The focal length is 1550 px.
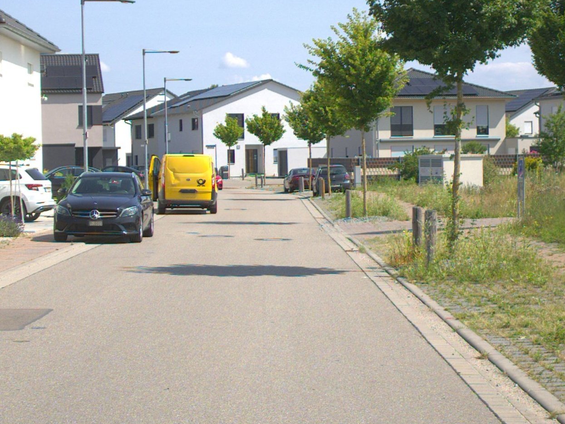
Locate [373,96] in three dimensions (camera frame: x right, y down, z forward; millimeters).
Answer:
(2540, -3213, 43354)

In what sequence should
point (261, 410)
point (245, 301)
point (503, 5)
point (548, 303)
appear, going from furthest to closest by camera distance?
point (503, 5), point (245, 301), point (548, 303), point (261, 410)

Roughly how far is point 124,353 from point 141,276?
28.6 feet

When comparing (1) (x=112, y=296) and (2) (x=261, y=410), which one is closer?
(2) (x=261, y=410)

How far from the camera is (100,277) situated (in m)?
21.5

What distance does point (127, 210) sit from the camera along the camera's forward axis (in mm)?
31534

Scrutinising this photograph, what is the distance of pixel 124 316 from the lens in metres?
15.9

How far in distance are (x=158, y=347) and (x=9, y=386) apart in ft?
8.38

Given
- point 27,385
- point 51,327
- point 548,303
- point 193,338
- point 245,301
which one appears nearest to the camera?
point 27,385

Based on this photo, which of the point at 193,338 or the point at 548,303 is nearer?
the point at 193,338

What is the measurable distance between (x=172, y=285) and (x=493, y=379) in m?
9.02

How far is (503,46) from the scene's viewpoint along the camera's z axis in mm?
21903

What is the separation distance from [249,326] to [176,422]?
5.72 m

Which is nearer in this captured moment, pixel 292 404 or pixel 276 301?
pixel 292 404

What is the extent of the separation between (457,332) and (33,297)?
229 inches

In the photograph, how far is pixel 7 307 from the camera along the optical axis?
17.0 metres

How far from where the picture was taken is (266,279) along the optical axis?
21.3 metres

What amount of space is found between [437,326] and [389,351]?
2.13m

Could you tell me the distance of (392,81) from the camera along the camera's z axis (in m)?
43.2

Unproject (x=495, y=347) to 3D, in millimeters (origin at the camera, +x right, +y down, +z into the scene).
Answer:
(1795, 1134, 13133)

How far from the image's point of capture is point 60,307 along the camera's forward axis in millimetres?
16972

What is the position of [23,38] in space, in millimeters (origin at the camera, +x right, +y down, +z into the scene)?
(-8596, -5700, 51360)

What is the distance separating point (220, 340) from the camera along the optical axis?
13707mm
